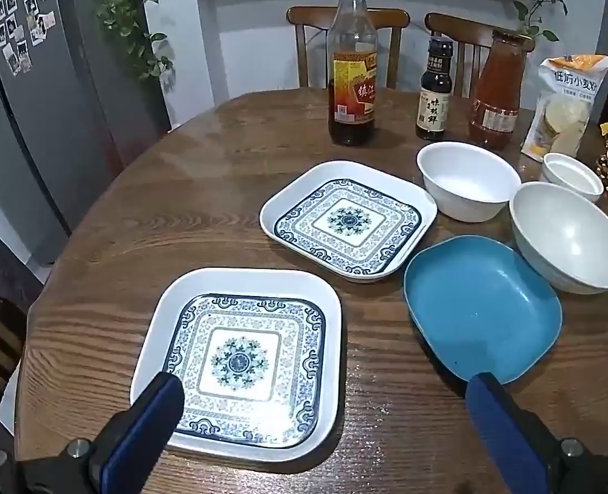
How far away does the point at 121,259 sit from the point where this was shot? 333 mm
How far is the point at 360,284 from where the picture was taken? 285 mm
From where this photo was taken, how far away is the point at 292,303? 273 mm
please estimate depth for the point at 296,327 258 mm
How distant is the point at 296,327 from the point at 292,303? 23 mm
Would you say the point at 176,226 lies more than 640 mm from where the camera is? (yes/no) No
